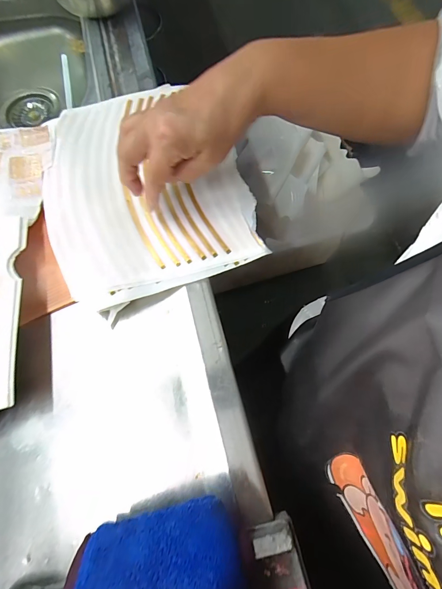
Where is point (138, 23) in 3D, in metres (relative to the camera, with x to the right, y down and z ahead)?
(-0.123, -0.404, 0.464)

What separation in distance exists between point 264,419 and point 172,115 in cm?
34.5

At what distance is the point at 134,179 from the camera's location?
29.2cm

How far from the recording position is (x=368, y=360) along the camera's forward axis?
0.18m

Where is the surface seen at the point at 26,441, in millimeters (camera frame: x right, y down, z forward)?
(-166, 125, 265)

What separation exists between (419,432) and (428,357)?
0.04 metres

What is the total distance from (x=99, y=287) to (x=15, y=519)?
0.19 m

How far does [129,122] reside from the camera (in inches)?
10.85

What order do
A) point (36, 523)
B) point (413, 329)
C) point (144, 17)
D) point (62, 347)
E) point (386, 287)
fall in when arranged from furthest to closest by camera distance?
point (144, 17)
point (62, 347)
point (36, 523)
point (386, 287)
point (413, 329)

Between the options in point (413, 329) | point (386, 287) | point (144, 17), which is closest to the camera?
point (413, 329)

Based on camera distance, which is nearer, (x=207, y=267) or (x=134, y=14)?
(x=207, y=267)

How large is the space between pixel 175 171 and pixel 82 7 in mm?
400

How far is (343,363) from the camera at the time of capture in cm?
20.7

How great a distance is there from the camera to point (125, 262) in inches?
11.97

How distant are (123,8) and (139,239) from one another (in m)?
0.41

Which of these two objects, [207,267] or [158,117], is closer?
[158,117]

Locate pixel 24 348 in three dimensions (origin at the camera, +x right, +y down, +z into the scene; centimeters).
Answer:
(-18.4, 5.1, 29.2)

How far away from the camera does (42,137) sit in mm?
368

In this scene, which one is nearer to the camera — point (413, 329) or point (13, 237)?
point (413, 329)

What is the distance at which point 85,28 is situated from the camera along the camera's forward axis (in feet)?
1.54

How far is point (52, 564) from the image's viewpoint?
0.23 m

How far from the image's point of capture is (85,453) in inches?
10.68

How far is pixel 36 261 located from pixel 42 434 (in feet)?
0.55
